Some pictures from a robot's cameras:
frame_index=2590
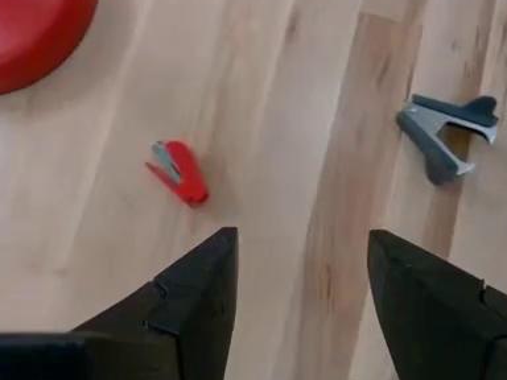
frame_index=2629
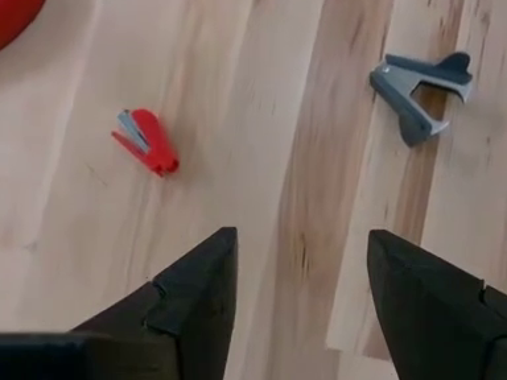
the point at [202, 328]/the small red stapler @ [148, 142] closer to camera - The point at [202, 328]
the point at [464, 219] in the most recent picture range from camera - 26 cm
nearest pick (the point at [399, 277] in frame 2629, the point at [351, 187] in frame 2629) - The point at [399, 277] in frame 2629
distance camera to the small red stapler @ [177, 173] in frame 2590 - 25 cm
